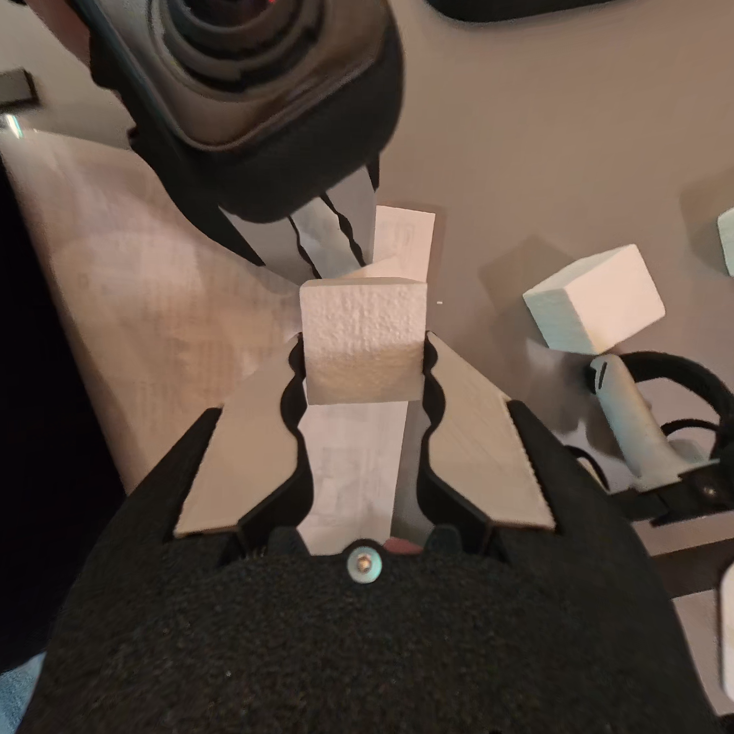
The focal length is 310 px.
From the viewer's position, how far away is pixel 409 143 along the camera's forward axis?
21.8 cm

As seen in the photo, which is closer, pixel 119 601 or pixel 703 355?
pixel 119 601

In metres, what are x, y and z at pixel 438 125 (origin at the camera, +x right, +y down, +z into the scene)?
(0.051, -0.170, 0.217)

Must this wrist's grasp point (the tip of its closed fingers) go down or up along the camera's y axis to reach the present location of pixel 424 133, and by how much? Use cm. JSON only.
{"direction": "up", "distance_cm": 15.1}

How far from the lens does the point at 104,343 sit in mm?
218

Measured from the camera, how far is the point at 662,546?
0.274 meters

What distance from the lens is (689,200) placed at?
9.04 inches

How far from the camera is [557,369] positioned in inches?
9.70

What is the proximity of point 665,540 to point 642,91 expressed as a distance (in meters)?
0.361

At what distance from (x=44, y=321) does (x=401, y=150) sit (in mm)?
267

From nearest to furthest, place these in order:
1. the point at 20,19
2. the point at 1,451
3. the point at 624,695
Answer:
the point at 624,695 → the point at 1,451 → the point at 20,19

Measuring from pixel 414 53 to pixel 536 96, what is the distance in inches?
3.55

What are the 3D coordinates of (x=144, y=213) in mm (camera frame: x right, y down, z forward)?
(-156, -107, 216)

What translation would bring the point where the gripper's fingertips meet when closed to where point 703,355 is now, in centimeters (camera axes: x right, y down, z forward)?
(27.1, 0.5, 9.5)

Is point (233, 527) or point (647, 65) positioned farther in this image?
point (647, 65)

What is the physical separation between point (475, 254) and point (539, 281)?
2.14 inches

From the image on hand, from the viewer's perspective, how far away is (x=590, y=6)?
0.209m

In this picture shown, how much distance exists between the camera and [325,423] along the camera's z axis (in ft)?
0.798

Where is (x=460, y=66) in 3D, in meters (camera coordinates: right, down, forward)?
(0.065, -0.207, 0.212)

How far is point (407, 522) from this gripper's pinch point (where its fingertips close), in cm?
18.5

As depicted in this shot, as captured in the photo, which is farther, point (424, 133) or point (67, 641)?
point (424, 133)

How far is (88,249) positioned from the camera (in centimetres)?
21.5

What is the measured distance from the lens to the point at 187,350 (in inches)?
8.80

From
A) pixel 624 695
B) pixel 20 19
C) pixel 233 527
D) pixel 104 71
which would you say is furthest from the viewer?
pixel 20 19

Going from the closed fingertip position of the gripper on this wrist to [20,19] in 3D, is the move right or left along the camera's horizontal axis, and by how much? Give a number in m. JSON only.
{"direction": "left", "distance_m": 0.224}

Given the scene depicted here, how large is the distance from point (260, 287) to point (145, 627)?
0.207 m

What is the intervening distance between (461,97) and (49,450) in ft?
1.163
